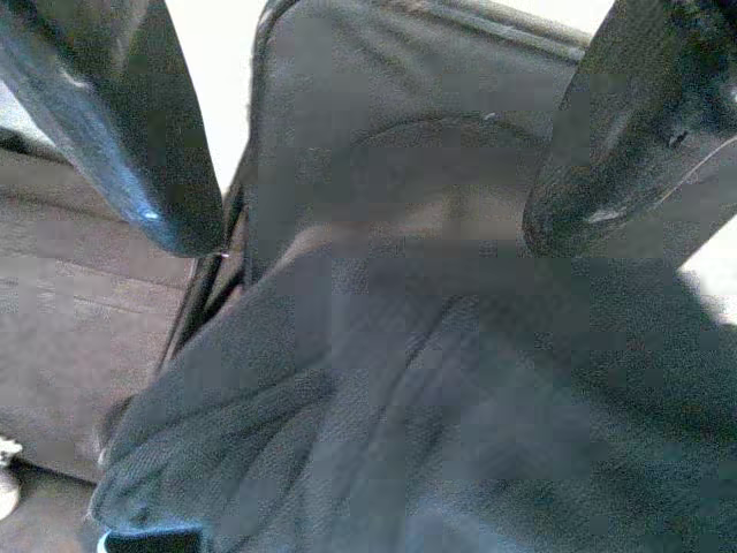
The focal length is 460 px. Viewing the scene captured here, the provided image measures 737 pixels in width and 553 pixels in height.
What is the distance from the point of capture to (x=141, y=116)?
6.4 cm

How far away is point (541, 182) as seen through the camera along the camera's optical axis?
0.285 feet

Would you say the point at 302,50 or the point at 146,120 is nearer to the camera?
the point at 146,120

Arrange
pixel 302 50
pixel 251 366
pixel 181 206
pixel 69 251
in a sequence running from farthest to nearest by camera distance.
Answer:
pixel 69 251 → pixel 302 50 → pixel 251 366 → pixel 181 206

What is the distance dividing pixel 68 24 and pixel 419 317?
0.068 m

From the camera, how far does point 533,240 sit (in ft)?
0.301

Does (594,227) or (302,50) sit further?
(302,50)

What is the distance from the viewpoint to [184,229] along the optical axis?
0.085 m

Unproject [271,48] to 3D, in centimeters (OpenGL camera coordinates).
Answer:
(-6.0, 14.3, -28.1)

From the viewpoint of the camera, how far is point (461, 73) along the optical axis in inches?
10.83

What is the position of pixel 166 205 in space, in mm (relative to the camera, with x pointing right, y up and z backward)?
(-34, 13, -77)

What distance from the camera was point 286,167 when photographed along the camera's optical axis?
334 mm

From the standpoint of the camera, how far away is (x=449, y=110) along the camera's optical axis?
0.954 ft

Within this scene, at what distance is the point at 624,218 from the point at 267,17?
264 mm

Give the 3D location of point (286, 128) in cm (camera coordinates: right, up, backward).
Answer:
(-5.7, 10.5, -31.4)

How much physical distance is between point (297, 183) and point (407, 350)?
10.71 inches

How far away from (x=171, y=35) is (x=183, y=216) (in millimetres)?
29

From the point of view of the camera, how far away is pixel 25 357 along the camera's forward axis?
56.7 cm

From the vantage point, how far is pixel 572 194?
7.8 centimetres

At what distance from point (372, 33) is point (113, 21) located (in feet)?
0.784

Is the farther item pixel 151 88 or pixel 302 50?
pixel 302 50

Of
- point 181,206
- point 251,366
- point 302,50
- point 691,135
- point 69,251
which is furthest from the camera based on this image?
point 69,251
